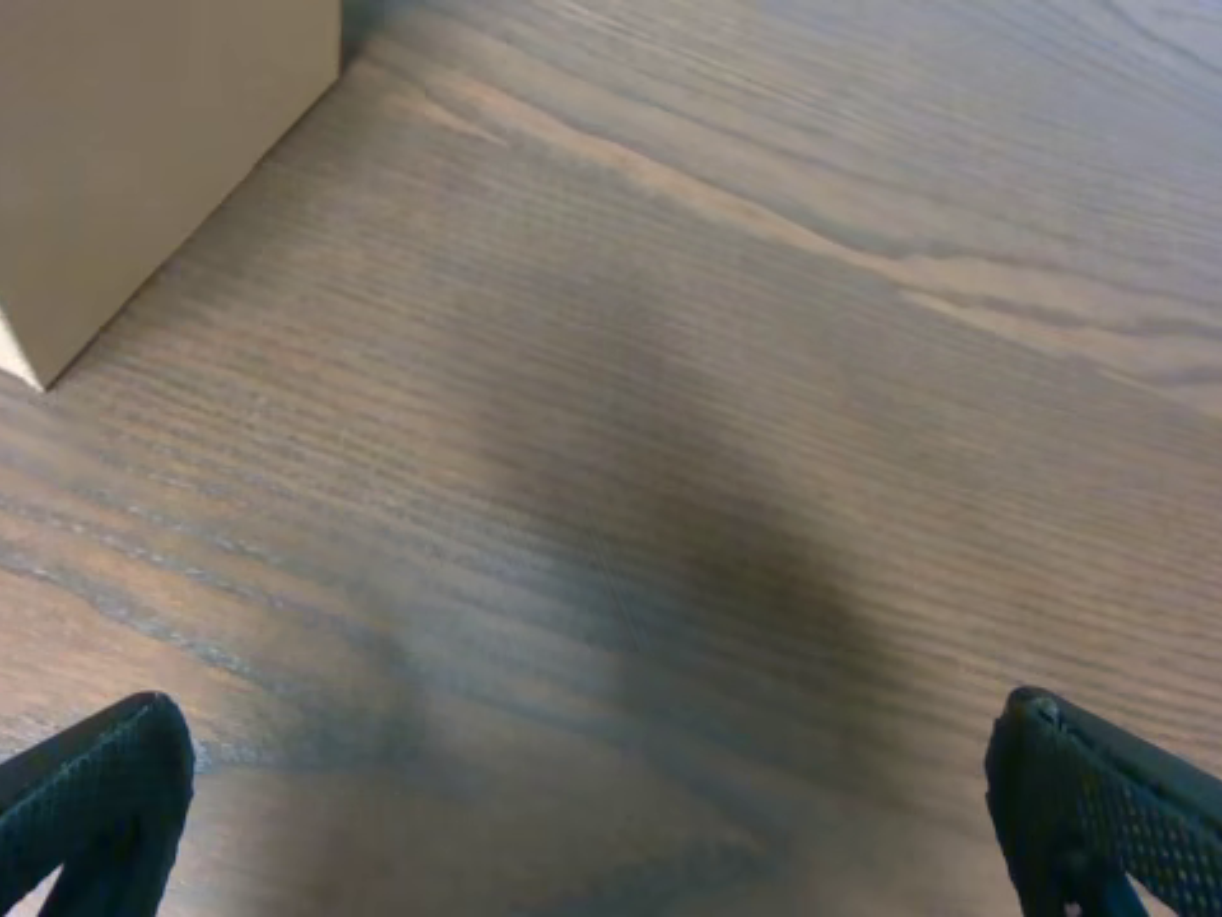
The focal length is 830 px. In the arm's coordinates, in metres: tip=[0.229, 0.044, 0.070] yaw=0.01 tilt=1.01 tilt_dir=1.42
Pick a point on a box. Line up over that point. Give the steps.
Box: at (19, 138)
Going straight down, the gripper lands at: (476, 844)
Offset right in the picture: about -0.098 m
Offset up in the picture: about 0.100 m
Picture right, in the arm's axes = (cos(yaw), sin(yaw)) = (cos(0.01), sin(0.01)) = (1.000, 0.010)
Picture up, in the arm's axes = (-sin(yaw), cos(yaw)) = (-0.010, 1.000)
Move = offset right * picture right + offset up * picture up = -0.098 * (1.000, 0.010) + 0.100 * (-0.010, 1.000) = (-0.099, 0.099) m
Goal = tip + move = (0.229, 0.044) + (-0.099, 0.099) = (0.130, 0.143) m
Length of the move = sqrt((-0.099)^2 + 0.099^2) = 0.140 m
Lined up to begin with (within 0.02 m)? 0.140 >= 0.02, so no
